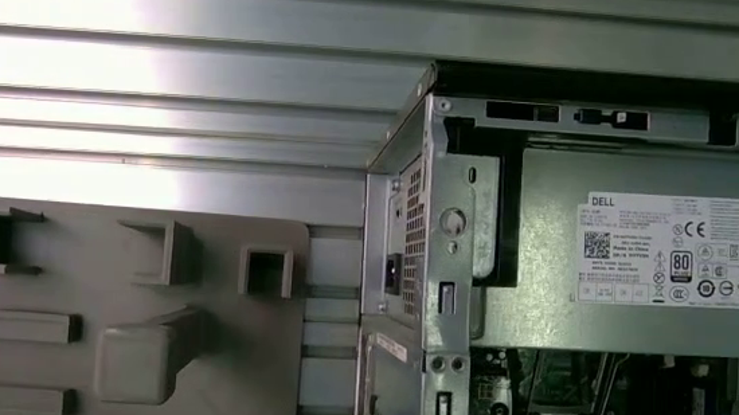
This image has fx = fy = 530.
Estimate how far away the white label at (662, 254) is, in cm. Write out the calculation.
Real span ~ 4.2 cm
Edge pixels: (661, 305), (665, 197)
Span in pixels = sqrt((665 - 661)**2 + (305 - 197)**2) = 108 px
Distance = focal length * real span / span in pixels = 530 * 4.2 / 108 = 20.6 cm
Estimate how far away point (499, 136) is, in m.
0.188
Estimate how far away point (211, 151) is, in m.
0.351
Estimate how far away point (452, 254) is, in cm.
18.4
